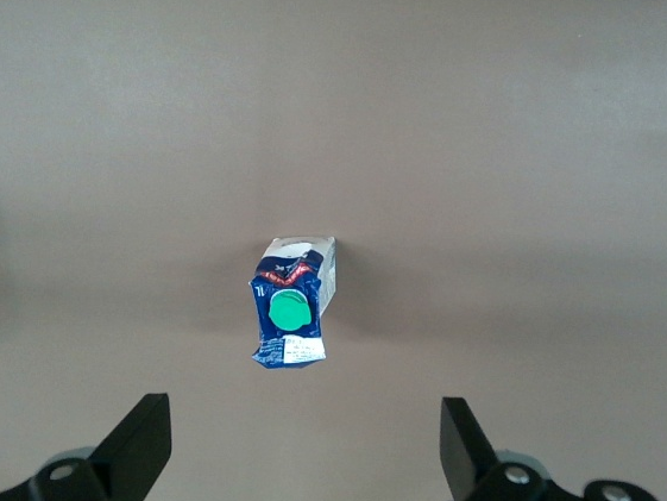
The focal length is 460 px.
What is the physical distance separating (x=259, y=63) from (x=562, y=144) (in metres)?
0.360

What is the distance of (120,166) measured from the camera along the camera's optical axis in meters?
0.550

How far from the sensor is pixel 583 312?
1.855 feet

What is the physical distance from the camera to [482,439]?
0.400ft

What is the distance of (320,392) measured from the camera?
0.604 metres

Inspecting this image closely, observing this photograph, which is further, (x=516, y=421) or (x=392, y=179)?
(x=516, y=421)

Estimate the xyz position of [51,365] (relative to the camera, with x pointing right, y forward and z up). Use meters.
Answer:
(-0.373, 0.613, -0.153)

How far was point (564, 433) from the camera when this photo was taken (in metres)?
0.603

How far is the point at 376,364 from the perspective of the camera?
0.592 metres

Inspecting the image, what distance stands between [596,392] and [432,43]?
0.480 meters

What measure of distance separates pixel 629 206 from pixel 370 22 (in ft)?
1.218

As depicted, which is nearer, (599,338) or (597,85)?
(597,85)

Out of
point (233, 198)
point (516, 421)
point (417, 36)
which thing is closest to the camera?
point (417, 36)

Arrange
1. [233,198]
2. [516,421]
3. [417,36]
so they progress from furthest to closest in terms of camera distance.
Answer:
[516,421], [233,198], [417,36]

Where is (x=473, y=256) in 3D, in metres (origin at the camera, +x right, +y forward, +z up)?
(0.170, 0.556, -0.007)

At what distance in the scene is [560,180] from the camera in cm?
53.2

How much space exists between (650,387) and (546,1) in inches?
19.30

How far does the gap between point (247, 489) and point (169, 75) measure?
549 millimetres

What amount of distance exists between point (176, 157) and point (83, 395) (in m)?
0.347

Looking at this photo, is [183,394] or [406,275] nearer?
[406,275]

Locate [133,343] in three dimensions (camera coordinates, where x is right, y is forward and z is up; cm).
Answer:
(-25.9, 60.0, -12.0)

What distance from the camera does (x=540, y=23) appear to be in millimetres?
496

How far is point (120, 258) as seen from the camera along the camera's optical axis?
1.889 ft
